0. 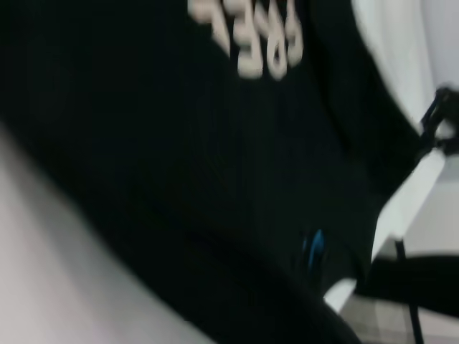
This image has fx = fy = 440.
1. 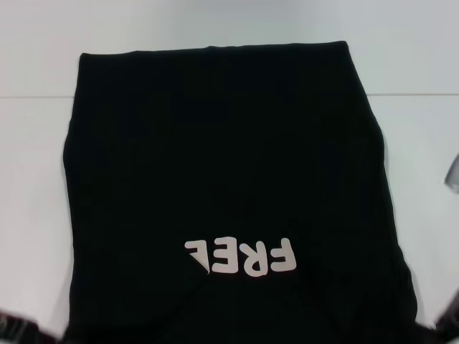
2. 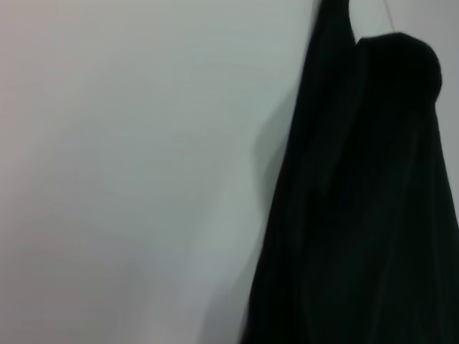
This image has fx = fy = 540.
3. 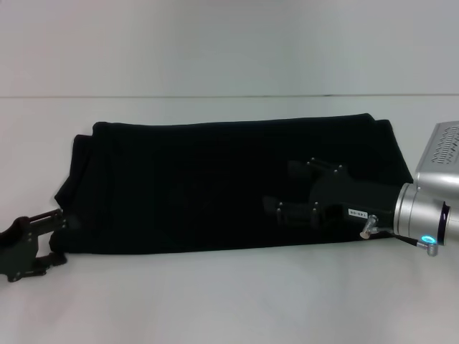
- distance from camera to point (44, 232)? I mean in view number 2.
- 125 mm
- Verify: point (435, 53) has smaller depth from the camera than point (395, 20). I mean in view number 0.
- no
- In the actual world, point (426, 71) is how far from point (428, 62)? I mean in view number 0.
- 30 mm
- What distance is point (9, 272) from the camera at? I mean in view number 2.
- 116 mm
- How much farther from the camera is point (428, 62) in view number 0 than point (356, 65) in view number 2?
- 511 mm
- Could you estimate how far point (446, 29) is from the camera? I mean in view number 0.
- 775 mm
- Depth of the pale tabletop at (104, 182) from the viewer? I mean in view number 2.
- 142 mm
